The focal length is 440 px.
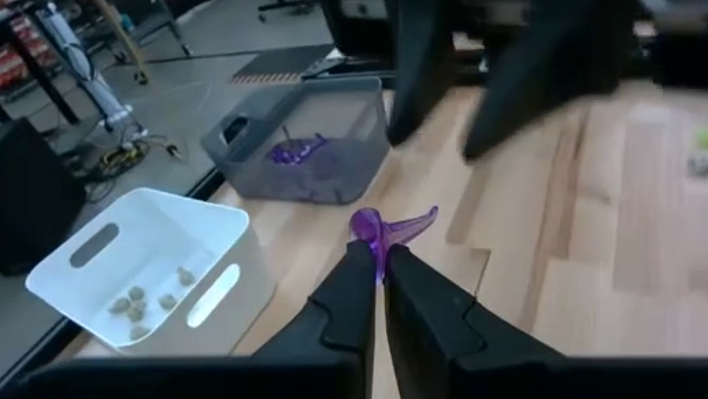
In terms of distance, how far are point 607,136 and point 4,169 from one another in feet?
8.149

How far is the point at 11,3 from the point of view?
2721mm

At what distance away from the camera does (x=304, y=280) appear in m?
0.409

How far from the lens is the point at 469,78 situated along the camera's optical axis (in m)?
0.587

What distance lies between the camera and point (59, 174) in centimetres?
240.6

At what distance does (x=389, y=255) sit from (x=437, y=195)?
354 millimetres

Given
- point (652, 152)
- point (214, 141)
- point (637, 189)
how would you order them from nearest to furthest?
point (637, 189) < point (652, 152) < point (214, 141)

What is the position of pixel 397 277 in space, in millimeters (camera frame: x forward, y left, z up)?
(87, -8, -15)

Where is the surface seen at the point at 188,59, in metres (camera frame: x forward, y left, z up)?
(4.189, 1.606, 1.352)

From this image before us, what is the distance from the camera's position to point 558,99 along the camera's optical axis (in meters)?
0.161

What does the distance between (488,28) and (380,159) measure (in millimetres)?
317

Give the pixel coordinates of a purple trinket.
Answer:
(386, 226)

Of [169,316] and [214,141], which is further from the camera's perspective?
[214,141]

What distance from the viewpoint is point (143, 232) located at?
0.474 metres

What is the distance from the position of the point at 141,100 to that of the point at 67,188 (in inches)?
56.78

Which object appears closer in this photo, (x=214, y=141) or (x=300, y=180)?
(x=300, y=180)

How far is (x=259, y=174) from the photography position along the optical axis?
495mm

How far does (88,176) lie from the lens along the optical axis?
273.6 centimetres
